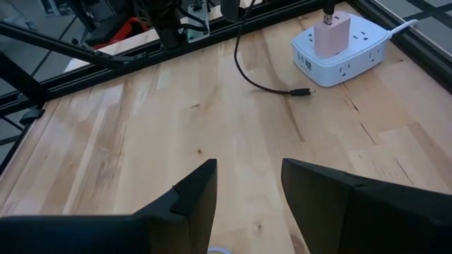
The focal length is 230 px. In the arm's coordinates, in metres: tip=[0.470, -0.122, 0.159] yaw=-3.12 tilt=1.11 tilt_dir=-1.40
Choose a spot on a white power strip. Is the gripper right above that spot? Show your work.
White power strip: pixel (339, 52)
Going straight down, the gripper lands at: (285, 251)
Gap right in the image ~ 0.116 m
Gap up in the image ~ 0.226 m
Image right, in the arm's axes = (cos(yaw), sin(yaw)) = (cos(-3.12), sin(-3.12)) = (-1.000, -0.022)
Image up, in the arm's axes = (-sin(yaw), cos(yaw)) = (0.022, -1.000)
Move = gap right * image right + gap up * image up = 0.116 * (-1.000, -0.022) + 0.226 * (0.022, -1.000) = (-0.111, -0.229) m
Target = tip + move = (0.470, -0.122) + (-0.111, -0.229) = (0.359, -0.351) m
Length of the move = sqrt((-0.111)**2 + (-0.229)**2) = 0.254 m
Lined up (within 0.02 m)? 0.254 >= 0.02, so no
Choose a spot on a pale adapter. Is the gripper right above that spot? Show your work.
Pale adapter: pixel (332, 32)
Going straight down, the gripper lands at: (285, 251)
Gap right in the image ~ 0.105 m
Gap up in the image ~ 0.224 m
Image right, in the arm's axes = (cos(yaw), sin(yaw)) = (cos(-3.12), sin(-3.12)) = (-1.000, -0.022)
Image up, in the arm's axes = (-sin(yaw), cos(yaw)) = (0.022, -1.000)
Move = gap right * image right + gap up * image up = 0.105 * (-1.000, -0.022) + 0.224 * (0.022, -1.000) = (-0.100, -0.226) m
Target = tip + move = (0.470, -0.122) + (-0.100, -0.226) = (0.370, -0.348) m
Length of the move = sqrt((-0.100)**2 + (-0.226)**2) = 0.247 m
Lined up (within 0.02 m)? 0.247 >= 0.02, so no
